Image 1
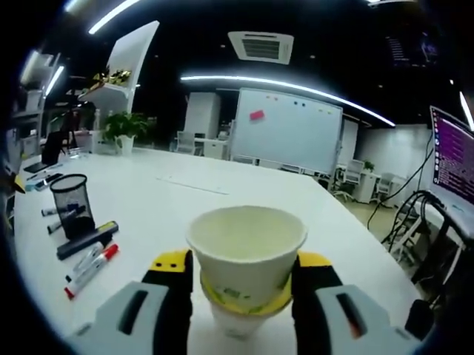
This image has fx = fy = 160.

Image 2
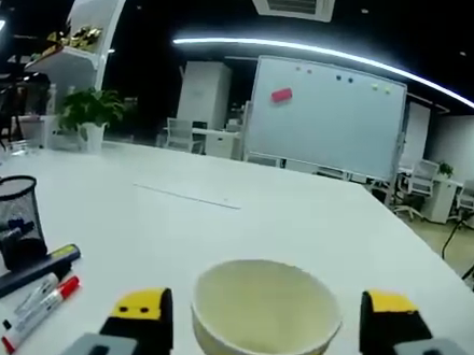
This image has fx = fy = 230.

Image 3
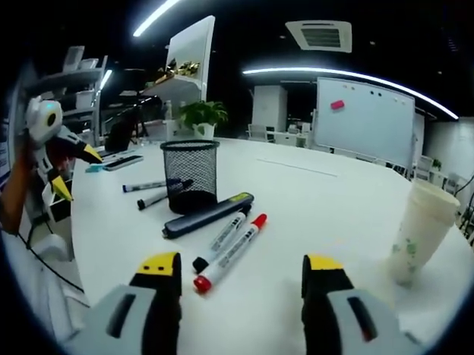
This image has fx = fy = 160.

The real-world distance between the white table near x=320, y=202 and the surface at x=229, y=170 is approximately 10.2 inches.
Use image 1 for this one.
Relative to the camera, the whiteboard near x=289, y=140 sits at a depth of 47.1 inches.
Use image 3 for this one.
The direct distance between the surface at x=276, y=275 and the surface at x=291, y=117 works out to 244.9 inches.
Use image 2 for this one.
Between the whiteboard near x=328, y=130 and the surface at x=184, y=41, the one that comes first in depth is the whiteboard near x=328, y=130.
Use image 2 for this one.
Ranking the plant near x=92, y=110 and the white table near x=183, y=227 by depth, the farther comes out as the plant.
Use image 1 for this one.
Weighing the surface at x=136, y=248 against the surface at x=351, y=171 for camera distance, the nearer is the surface at x=136, y=248.
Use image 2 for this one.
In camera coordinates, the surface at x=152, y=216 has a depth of 15.5 inches.
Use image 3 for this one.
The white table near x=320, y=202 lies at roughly 10.6 inches from the camera.
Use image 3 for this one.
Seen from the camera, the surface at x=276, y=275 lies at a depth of 4.8 inches.
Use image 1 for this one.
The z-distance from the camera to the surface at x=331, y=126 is 43.1 inches.
